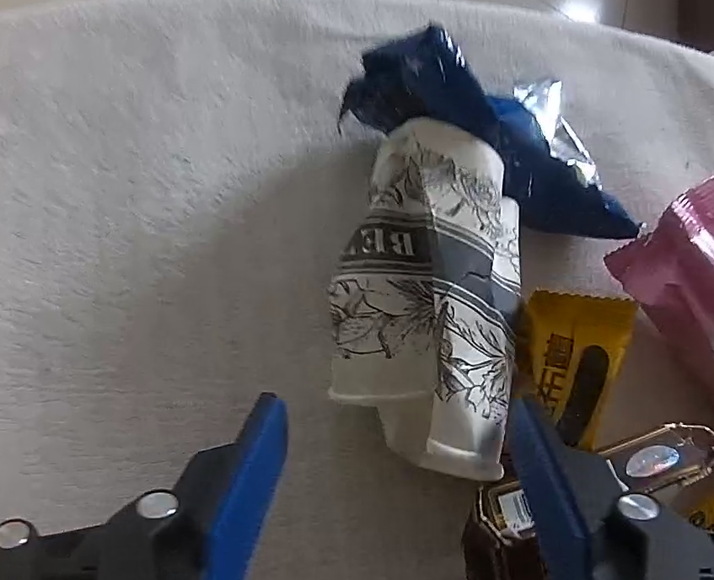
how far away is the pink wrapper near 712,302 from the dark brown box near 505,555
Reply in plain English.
Just about 11.3 cm.

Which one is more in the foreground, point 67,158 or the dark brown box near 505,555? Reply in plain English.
The dark brown box near 505,555, it seems.

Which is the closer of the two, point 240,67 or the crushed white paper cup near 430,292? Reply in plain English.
The closer one is the crushed white paper cup near 430,292.

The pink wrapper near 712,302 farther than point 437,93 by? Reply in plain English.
By about 2.2 cm.

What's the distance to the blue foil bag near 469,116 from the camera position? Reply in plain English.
It's 13.3 cm away.

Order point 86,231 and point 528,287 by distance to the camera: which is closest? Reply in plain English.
The nearer one is point 86,231.

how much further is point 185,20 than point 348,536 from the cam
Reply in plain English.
2.7 cm behind.

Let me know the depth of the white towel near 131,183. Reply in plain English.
Estimated at 15.7 cm.

